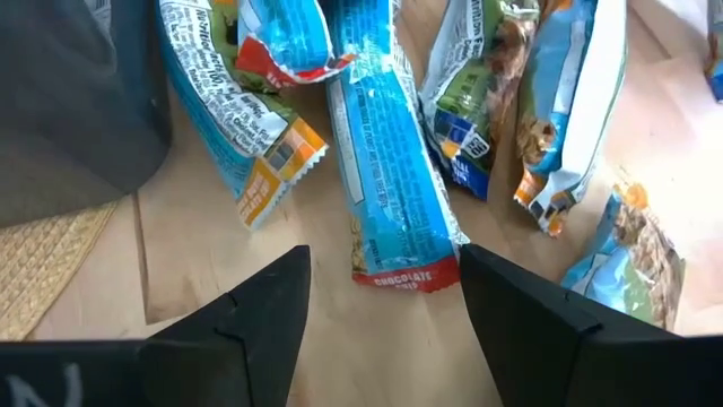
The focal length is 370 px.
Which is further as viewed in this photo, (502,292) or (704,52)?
(704,52)

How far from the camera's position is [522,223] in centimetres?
13.3

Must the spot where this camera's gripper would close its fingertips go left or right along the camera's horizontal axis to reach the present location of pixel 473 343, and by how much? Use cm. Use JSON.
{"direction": "right", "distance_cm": 2.7}

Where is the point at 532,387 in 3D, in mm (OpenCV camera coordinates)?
(35, 37, 73)

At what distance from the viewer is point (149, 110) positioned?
12.0 cm

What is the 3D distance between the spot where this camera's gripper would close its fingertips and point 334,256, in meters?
0.03

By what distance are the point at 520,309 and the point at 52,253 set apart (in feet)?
0.47

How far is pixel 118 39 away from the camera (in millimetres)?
105

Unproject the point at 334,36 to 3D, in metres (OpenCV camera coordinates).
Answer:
(-0.008, -0.055, 0.124)

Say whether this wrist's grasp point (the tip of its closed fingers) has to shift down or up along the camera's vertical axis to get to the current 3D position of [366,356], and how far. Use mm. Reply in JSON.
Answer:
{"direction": "down", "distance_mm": 30}

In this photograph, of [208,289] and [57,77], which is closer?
[57,77]

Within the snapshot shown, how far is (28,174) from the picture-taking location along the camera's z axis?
0.319 ft

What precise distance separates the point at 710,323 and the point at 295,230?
0.475 ft

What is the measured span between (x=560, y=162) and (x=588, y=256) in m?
0.03

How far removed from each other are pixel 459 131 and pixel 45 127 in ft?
0.37

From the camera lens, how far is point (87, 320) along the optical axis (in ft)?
0.38

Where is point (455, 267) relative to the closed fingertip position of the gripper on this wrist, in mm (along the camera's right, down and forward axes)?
(18, 1, 1)

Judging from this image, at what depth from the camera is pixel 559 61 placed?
0.13 metres

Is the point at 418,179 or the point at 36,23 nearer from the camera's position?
the point at 36,23

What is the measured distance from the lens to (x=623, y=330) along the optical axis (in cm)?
6.1

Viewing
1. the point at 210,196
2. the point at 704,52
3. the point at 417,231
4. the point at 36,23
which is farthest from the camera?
the point at 704,52

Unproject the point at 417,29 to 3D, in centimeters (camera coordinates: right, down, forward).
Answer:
(2.6, -7.6, 16.3)

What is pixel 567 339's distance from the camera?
63mm

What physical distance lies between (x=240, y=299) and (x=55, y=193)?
82 millimetres

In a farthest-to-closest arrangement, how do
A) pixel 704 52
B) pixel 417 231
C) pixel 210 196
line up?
pixel 704 52
pixel 210 196
pixel 417 231

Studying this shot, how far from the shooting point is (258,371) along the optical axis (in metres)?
0.06

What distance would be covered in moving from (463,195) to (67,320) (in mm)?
139
